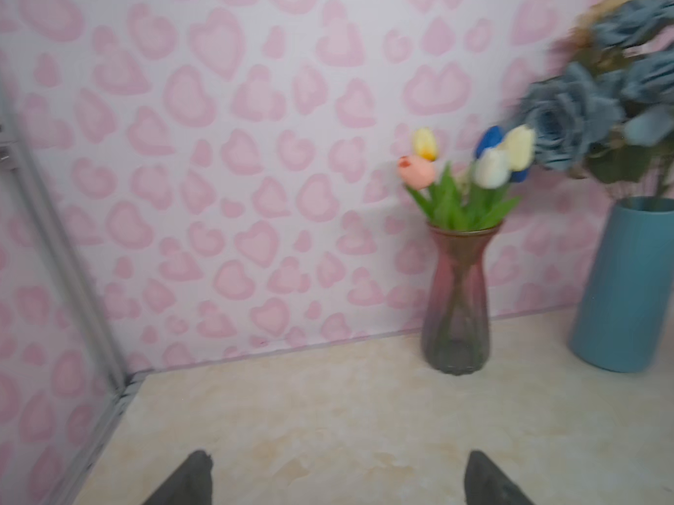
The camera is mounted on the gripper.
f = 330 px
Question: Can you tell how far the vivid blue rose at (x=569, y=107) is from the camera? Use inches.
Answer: 14.0

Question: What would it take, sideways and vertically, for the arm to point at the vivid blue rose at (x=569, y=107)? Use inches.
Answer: 10.3 right, 3.4 up

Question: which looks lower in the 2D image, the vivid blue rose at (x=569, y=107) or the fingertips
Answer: the fingertips

